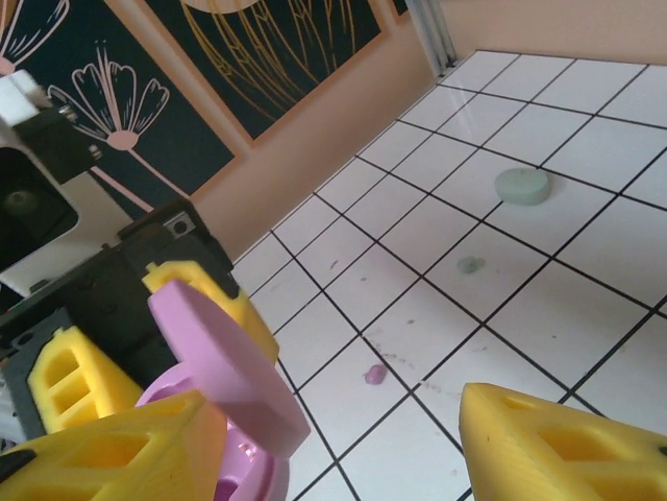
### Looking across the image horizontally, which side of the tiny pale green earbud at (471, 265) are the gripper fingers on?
Left.

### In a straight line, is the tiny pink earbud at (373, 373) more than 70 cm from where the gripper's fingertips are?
No.

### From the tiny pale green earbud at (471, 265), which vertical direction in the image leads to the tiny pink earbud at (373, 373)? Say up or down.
Down.

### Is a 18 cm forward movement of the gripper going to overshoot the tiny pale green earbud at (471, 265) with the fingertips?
No.

